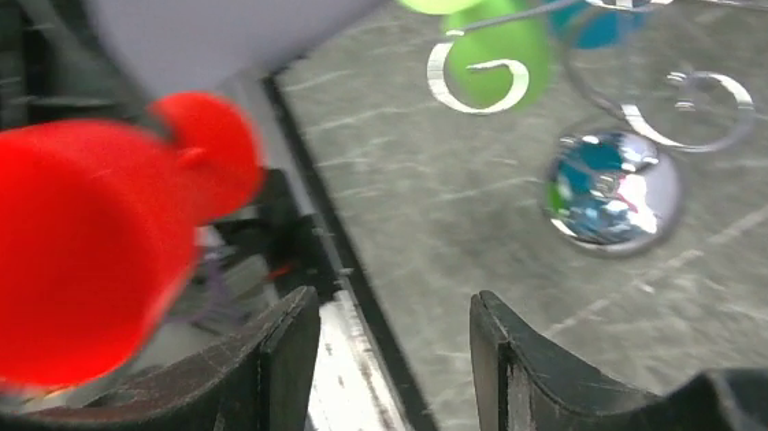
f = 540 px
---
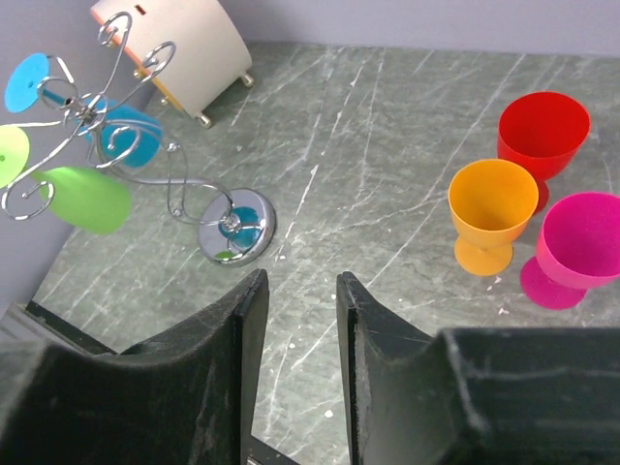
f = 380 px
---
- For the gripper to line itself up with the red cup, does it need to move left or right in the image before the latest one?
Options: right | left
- left
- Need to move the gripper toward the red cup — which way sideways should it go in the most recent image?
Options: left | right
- right
